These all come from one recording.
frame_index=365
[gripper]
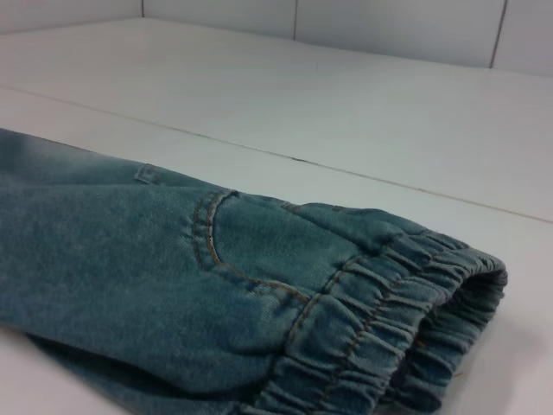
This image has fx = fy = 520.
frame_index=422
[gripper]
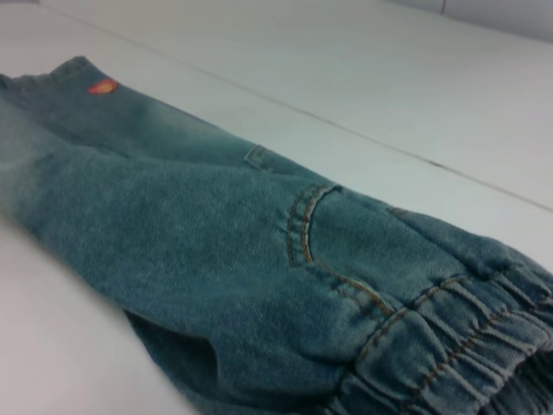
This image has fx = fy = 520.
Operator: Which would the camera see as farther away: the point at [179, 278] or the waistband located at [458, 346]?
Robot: the point at [179, 278]
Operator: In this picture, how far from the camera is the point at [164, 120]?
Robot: 0.419 m
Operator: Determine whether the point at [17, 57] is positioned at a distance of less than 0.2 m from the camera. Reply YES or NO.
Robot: NO
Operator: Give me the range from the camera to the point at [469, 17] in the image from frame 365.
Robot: 0.890 m
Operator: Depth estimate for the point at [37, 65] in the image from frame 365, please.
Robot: 0.730 m
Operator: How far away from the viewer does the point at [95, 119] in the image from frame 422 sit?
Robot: 0.426 m
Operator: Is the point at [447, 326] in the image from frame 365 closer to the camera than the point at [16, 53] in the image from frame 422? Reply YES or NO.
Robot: YES
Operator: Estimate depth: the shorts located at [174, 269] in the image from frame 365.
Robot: 0.287 m
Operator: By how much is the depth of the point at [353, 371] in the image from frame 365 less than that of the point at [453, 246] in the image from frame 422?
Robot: 0.043 m
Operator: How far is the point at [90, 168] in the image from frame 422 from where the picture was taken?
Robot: 0.334 m
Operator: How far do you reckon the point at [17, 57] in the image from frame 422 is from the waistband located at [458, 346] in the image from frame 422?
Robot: 0.520 m
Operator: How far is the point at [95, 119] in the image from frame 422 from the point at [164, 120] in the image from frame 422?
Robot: 0.057 m
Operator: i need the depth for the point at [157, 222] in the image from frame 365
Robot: 0.310 m
